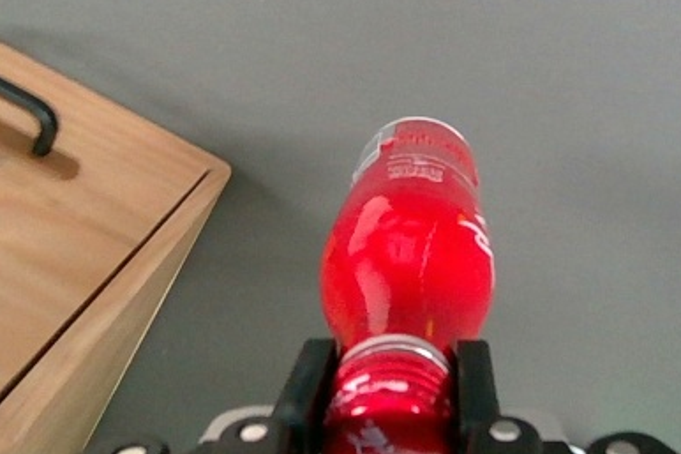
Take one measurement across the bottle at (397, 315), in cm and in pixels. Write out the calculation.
Physical size ≈ 4.3 cm
Endpoints: (325, 315), (486, 315)
Apparent size = 486 − 325 = 161 px
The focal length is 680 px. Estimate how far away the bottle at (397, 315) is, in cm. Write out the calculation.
Distance from the camera = focal length × physical size ÷ apparent size = 680 × 4.3 ÷ 161 = 18.2 cm
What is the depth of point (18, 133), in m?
0.427
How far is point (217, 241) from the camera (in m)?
0.586
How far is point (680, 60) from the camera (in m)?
0.550
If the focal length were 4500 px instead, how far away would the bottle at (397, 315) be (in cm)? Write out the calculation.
Distance from the camera = focal length × physical size ÷ apparent size = 4500 × 4.3 ÷ 161 = 120.2 cm
